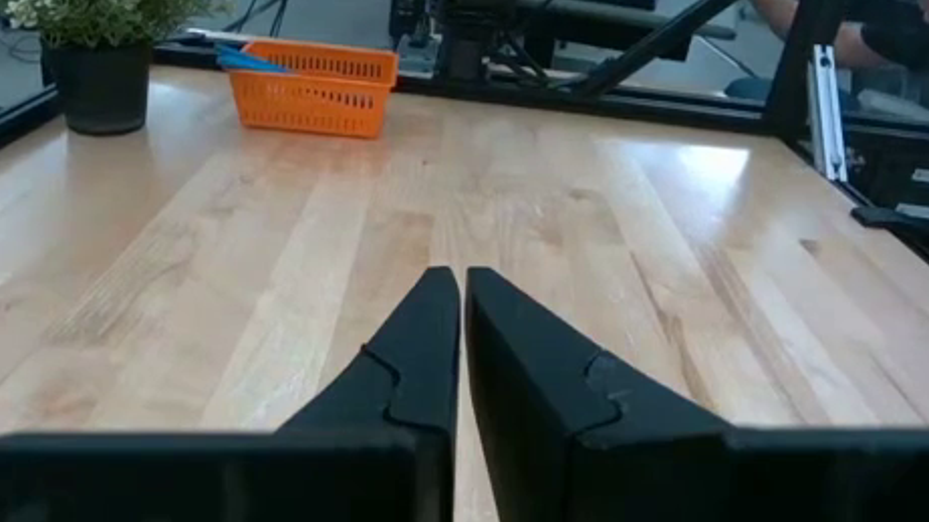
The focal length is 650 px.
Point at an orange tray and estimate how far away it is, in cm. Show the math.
Position in the image: (325, 99)
Edges: (230, 80), (388, 95)
Span in the image = √((388 - 230)² + (95 - 80)²) = 159 px
Real span ≈ 14.2 cm
Depth = focal length · real span / span in the image = 650 · 14.2 / 159 = 58.1 cm
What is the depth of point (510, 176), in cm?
56.3
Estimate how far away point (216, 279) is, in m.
0.39
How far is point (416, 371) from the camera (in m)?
0.07
